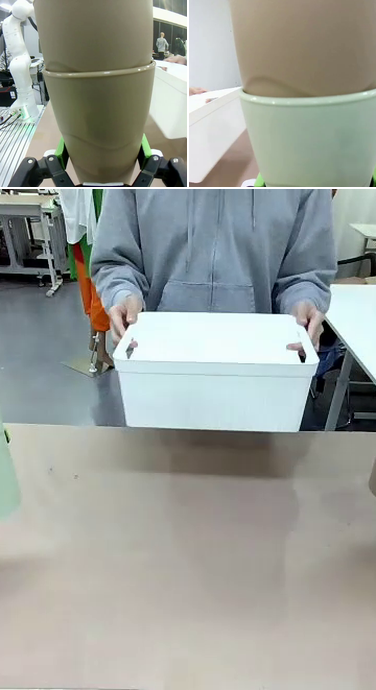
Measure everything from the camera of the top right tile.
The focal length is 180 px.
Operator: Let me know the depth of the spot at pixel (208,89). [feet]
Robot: approximately 8.0 feet
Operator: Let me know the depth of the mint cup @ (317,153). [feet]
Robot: approximately 0.2 feet
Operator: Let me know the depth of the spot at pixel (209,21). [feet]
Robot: approximately 8.1 feet
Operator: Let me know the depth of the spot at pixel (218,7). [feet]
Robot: approximately 9.0 feet
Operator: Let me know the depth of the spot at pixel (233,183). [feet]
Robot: approximately 1.6 feet
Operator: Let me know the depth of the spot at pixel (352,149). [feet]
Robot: approximately 0.2 feet
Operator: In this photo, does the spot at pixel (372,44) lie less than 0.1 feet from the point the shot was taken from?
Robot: no
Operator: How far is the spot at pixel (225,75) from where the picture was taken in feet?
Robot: approximately 9.9 feet
